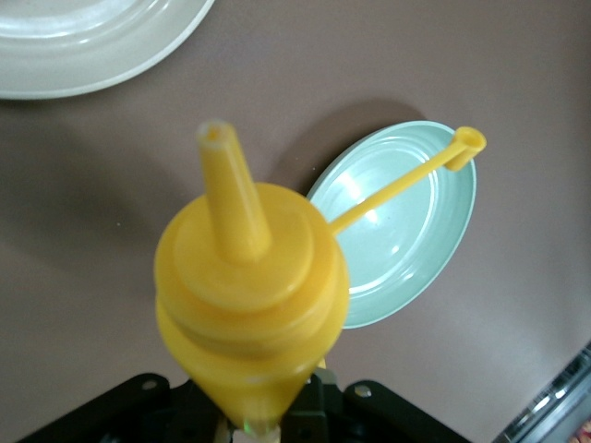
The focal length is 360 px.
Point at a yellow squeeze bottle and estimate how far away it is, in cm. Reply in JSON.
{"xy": [251, 267], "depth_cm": 8.5}
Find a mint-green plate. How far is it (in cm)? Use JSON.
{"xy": [404, 240], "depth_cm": 36.0}
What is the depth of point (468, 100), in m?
0.32
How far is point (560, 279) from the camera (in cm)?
64.5
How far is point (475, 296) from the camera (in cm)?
50.6
